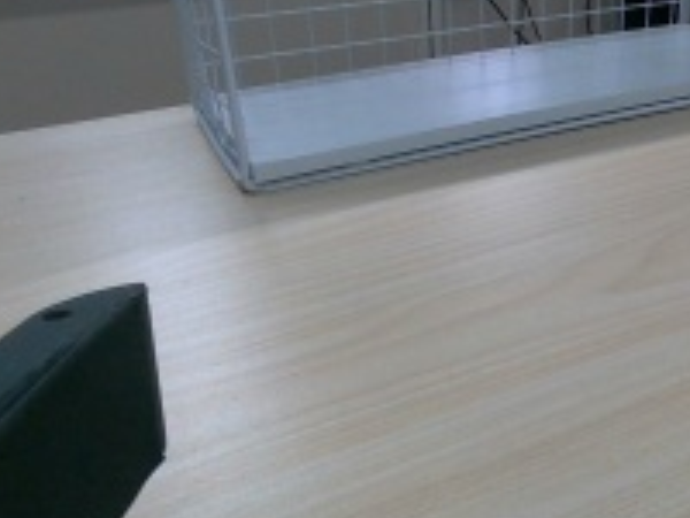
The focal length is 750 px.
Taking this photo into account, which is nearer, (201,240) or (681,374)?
(681,374)

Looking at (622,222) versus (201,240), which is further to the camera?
(201,240)

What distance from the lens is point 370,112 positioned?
454mm

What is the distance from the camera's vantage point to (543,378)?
21.7cm

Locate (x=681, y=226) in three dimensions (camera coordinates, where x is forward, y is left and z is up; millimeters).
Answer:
(294, -139, 14)

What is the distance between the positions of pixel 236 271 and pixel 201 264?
0.02m

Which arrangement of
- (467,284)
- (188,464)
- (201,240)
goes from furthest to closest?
(201,240)
(467,284)
(188,464)

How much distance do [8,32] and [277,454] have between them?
1.50m

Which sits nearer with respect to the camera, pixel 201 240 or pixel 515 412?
pixel 515 412

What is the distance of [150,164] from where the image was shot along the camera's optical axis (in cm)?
42.7

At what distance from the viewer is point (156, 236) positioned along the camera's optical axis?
1.116 ft

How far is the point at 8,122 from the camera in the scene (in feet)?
5.14

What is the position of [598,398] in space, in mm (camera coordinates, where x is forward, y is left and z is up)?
(205, -72, -40)

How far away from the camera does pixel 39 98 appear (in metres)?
1.56

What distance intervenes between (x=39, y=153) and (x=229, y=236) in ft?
0.62

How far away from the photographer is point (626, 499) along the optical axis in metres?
0.17

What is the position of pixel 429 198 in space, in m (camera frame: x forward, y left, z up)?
(0.345, -0.040, 0.028)

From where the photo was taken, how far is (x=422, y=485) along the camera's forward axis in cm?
18.6

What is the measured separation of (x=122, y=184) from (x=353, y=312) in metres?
0.19

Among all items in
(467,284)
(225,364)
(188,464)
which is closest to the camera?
(188,464)

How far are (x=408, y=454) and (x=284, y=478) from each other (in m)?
0.03

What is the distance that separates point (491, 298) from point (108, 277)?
0.495 ft

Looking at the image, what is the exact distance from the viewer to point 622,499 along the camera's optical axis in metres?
0.17
